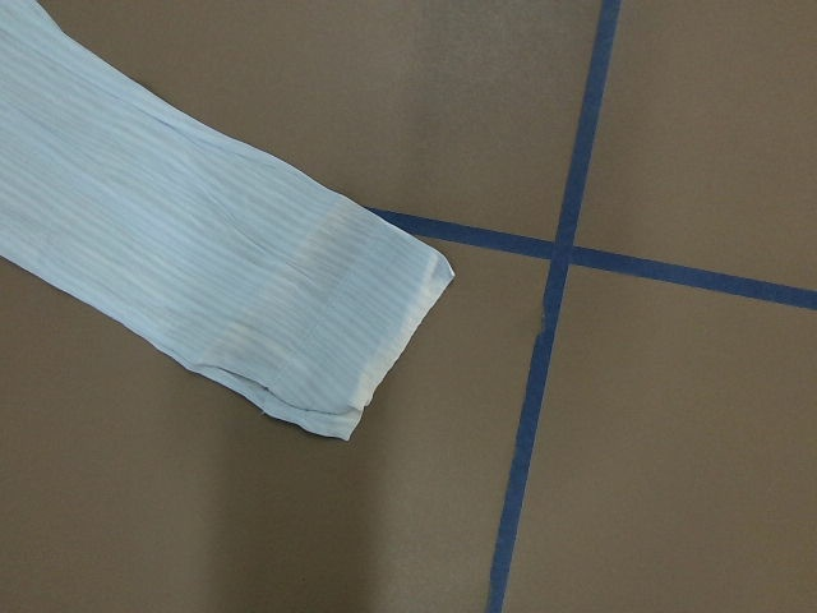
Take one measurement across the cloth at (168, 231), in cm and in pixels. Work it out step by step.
True size ≈ 11.6 cm
Endpoints: (115, 318), (228, 137)
Size in the image = √((228 − 115)² + (318 − 137)²) = 213 px
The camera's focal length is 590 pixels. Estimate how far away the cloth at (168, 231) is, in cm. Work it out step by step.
Distance = focal length × true size ÷ size in the image = 590 × 11.6 ÷ 213 = 32.1 cm
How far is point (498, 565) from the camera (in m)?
0.320
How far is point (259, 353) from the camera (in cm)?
31.8
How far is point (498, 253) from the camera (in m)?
0.320
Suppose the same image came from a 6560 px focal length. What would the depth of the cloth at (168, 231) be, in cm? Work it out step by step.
Distance = focal length × true size ÷ size in the image = 6560 × 11.6 ÷ 213 = 357.3 cm
